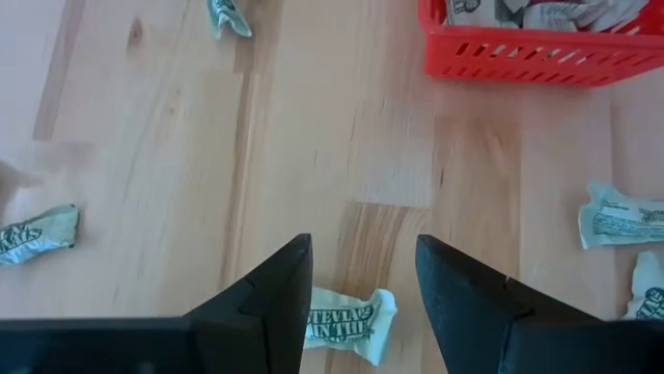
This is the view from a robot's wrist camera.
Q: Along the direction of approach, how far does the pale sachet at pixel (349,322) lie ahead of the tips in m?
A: approx. 0.022 metres
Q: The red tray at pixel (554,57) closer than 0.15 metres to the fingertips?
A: yep
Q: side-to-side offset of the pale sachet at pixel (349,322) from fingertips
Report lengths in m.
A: 0.004 metres to the left
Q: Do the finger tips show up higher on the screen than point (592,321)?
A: yep
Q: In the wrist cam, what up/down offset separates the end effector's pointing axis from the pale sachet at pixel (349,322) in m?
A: 0.049 metres down
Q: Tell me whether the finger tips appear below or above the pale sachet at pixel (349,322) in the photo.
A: above
